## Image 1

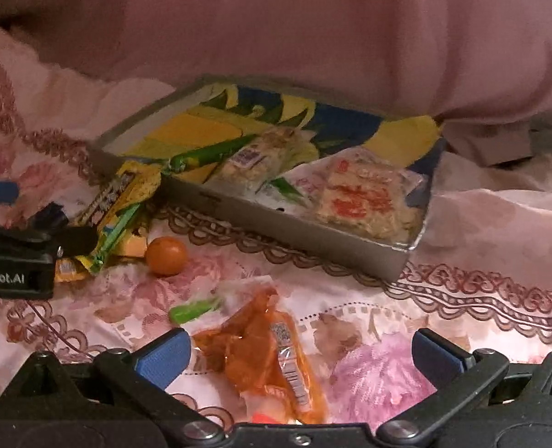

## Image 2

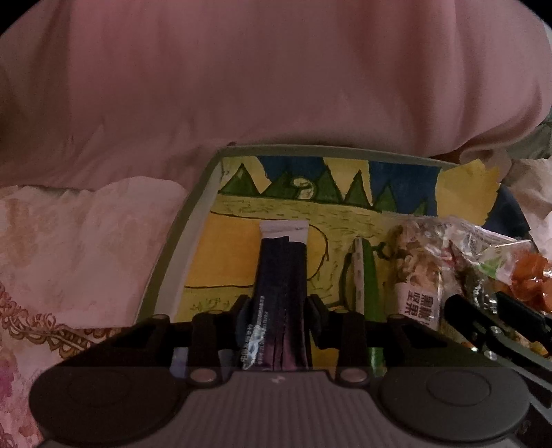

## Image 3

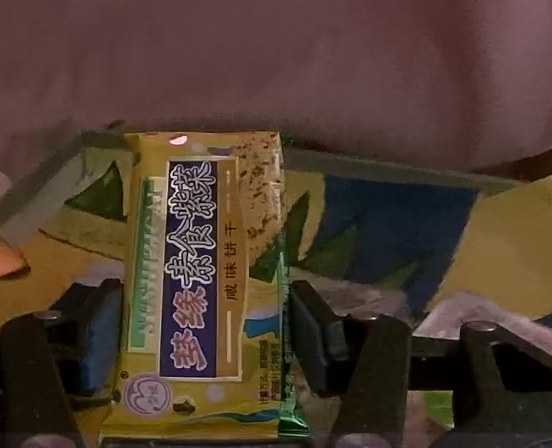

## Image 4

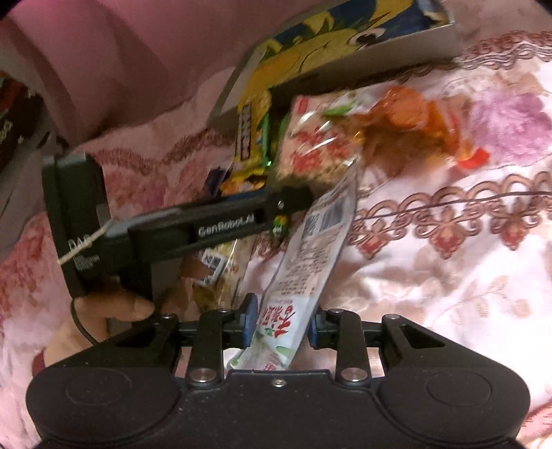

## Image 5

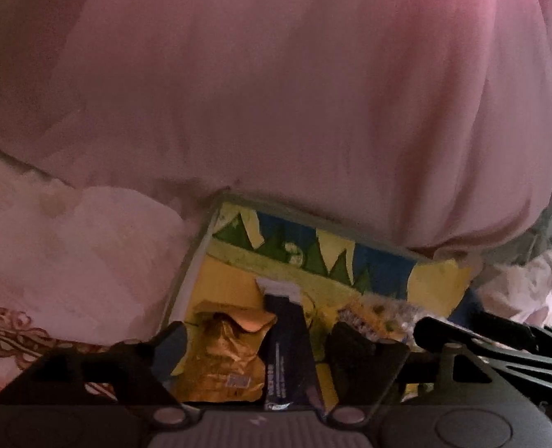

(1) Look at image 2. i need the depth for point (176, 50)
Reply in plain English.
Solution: Point (176, 50) has a depth from the camera of 29.4 cm.
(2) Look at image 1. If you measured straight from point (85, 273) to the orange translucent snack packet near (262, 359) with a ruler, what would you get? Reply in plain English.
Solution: Measured in 3D, the distance from point (85, 273) to the orange translucent snack packet near (262, 359) is 16.2 cm.
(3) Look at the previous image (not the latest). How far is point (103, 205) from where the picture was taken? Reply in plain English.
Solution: Point (103, 205) sits 13.8 cm from the camera.
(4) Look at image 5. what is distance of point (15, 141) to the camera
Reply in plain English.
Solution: Measured from the camera, point (15, 141) is 34.1 cm away.
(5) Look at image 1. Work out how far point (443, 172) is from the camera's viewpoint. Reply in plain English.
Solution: The scene depth at point (443, 172) is 38.8 cm.
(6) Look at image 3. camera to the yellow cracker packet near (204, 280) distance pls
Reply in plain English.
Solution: From where the picture was taken, the yellow cracker packet near (204, 280) is about 12.9 cm away.
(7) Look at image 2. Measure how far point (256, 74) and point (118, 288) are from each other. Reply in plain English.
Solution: The distance from point (256, 74) to point (118, 288) is 34.1 cm.
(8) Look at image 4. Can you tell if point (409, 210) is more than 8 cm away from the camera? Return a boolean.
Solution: True
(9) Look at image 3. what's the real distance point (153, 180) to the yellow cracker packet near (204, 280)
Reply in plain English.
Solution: distance from point (153, 180) to the yellow cracker packet near (204, 280) is roughly 3.0 cm
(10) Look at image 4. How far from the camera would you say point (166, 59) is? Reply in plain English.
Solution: Point (166, 59) lies at roughly 55.2 cm from the camera.
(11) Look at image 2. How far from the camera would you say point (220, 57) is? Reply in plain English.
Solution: The estimated depth of point (220, 57) from the camera is 31.2 cm.
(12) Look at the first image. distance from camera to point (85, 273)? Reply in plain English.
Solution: From the lens, point (85, 273) is about 24.4 cm away.
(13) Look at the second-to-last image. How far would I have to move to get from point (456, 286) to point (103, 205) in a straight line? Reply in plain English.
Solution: Measured in 3D, the distance from point (456, 286) to point (103, 205) is 21.9 cm.
